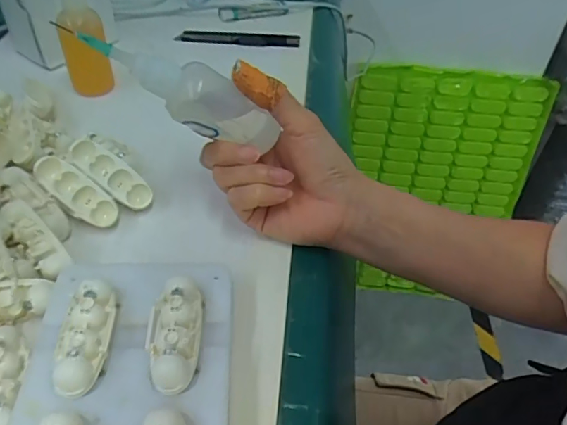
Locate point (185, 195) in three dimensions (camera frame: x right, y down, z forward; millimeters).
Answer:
(-71, -12, 358)

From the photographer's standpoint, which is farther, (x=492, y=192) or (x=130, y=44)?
(x=492, y=192)

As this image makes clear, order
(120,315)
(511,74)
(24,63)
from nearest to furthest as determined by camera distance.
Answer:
(120,315)
(24,63)
(511,74)

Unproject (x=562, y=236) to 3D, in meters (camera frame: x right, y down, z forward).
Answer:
(0.188, 0.016, 0.335)

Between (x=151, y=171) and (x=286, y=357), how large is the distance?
18.0 centimetres

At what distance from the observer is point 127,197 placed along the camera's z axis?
345mm

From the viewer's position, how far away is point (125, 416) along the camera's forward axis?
232 mm

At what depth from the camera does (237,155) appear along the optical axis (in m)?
0.310

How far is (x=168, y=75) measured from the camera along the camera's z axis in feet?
0.926

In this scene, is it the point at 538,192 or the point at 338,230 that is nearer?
the point at 338,230

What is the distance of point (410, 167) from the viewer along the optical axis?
3.654ft

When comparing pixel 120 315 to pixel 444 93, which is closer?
pixel 120 315

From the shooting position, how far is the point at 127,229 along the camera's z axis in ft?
1.109

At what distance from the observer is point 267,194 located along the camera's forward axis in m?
0.306

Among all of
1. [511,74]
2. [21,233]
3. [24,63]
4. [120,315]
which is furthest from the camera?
[511,74]

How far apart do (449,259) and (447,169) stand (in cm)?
81.7

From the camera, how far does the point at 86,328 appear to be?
0.252 m

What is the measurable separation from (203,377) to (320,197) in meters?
0.129

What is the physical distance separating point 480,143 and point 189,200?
34.86 inches

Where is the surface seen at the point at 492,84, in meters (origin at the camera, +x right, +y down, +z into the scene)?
(0.421, -0.257, 1.000)

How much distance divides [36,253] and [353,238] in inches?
7.67

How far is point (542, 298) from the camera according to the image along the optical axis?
0.352 metres

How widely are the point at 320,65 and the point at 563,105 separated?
750 mm
